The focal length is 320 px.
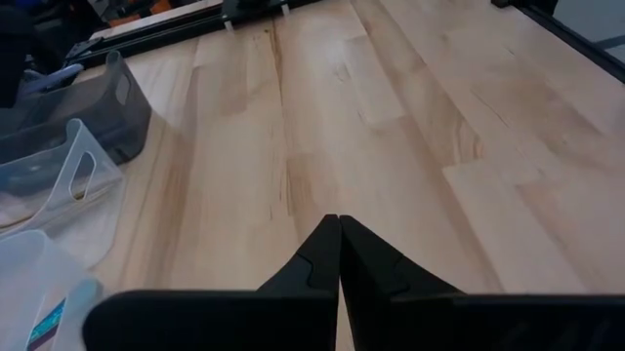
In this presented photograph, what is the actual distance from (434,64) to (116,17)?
252.2 cm

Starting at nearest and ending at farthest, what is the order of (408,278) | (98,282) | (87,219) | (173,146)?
(408,278), (98,282), (87,219), (173,146)

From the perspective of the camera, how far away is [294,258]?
0.240 ft

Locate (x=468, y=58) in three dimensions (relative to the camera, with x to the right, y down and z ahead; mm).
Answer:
(185, -145, 378)

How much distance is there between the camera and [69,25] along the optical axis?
2.201m

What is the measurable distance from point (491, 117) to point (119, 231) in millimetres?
389

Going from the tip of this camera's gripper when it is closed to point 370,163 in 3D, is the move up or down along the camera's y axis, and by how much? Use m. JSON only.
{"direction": "up", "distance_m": 0.034}

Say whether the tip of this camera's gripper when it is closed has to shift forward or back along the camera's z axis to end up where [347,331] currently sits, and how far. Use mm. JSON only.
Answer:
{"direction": "forward", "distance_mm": 105}

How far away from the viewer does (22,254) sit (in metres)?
0.235

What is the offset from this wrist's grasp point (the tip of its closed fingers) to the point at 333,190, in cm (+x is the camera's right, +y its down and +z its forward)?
(0.7, -0.8, 18.5)

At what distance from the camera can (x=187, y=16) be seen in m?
0.612

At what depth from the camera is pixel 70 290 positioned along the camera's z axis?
0.804ft

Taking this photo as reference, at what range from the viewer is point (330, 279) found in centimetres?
6.4

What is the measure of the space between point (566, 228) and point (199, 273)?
11.31 inches

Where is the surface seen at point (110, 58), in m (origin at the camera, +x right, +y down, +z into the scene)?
(-0.271, -0.159, 0.416)

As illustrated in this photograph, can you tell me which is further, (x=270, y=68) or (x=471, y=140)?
(x=270, y=68)

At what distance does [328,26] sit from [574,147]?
375 millimetres

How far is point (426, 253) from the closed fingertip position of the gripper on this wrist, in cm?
15.3

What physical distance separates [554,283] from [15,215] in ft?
1.747

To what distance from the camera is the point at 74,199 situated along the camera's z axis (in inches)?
11.63

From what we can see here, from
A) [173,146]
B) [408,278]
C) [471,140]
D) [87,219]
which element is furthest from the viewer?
[173,146]

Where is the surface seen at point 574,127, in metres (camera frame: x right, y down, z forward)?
(0.235, -0.046, 0.283)

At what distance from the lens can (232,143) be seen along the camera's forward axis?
367 mm

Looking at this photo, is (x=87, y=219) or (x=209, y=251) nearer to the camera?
(x=209, y=251)

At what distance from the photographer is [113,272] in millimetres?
286

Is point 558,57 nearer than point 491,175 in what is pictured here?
No

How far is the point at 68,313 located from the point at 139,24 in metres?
0.663
